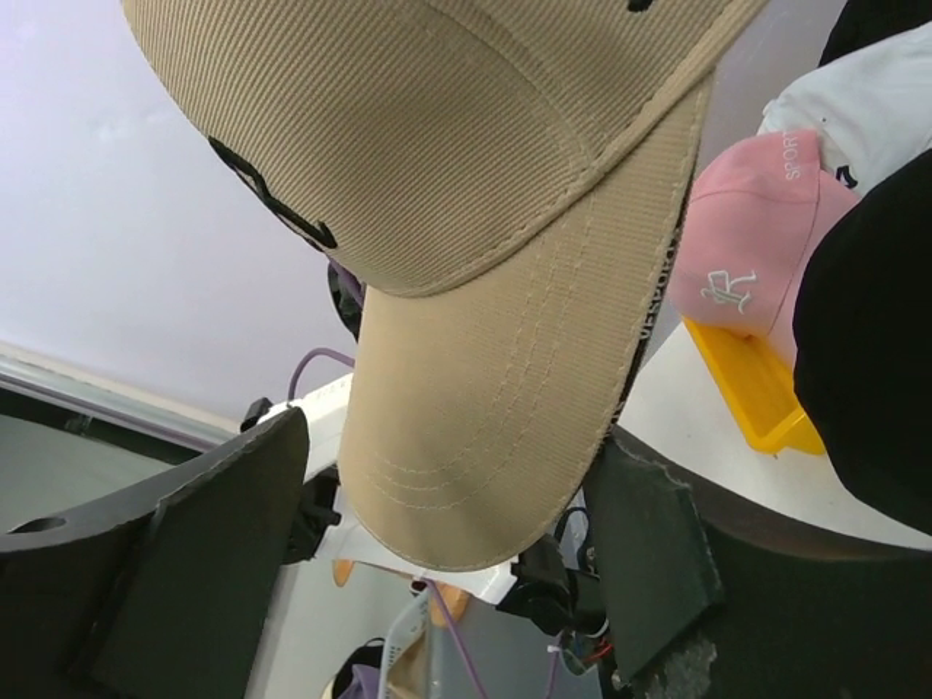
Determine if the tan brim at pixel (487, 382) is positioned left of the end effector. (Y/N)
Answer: N
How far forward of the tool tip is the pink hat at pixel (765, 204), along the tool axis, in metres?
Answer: 0.307 metres
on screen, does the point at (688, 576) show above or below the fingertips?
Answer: below
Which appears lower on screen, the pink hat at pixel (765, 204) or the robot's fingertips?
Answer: the robot's fingertips
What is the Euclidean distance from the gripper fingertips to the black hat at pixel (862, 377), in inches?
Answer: 6.6 inches
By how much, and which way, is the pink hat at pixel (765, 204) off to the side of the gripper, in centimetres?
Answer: right by 24.7 centimetres
